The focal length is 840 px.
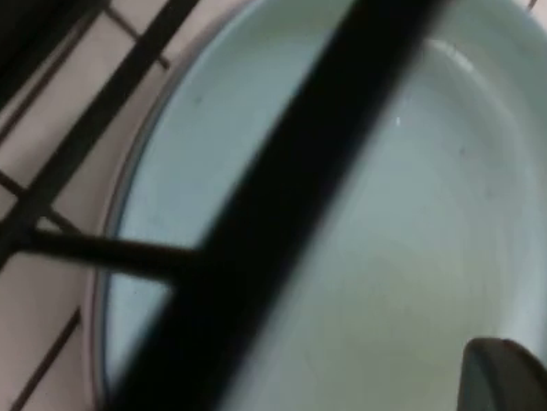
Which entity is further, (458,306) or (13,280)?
(458,306)

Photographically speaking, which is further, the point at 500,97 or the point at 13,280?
the point at 500,97

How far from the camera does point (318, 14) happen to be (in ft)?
0.74

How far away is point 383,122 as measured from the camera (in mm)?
250

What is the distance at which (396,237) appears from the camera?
254 mm

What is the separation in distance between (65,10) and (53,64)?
0.01 meters

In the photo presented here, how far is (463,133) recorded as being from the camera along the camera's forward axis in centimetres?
26.5

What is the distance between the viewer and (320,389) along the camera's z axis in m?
0.23

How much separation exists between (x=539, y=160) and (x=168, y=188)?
134 mm

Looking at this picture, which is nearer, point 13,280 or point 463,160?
point 13,280

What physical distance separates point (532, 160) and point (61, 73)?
15.7 cm

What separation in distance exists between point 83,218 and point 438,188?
0.12m

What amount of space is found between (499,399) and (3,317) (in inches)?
4.81

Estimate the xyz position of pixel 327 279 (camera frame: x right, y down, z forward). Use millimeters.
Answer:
(15, 21, 238)

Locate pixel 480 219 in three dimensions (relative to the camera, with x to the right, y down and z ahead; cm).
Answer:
(6.6, 0.5, 27.3)

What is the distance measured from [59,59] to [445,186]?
0.423 feet

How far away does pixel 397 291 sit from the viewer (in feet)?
0.83

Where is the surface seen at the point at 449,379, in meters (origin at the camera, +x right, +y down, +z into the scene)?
(0.055, 0.055, 0.268)

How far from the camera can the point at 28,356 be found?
18.8 centimetres

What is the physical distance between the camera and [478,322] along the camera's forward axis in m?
0.28

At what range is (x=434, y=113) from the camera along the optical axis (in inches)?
10.21
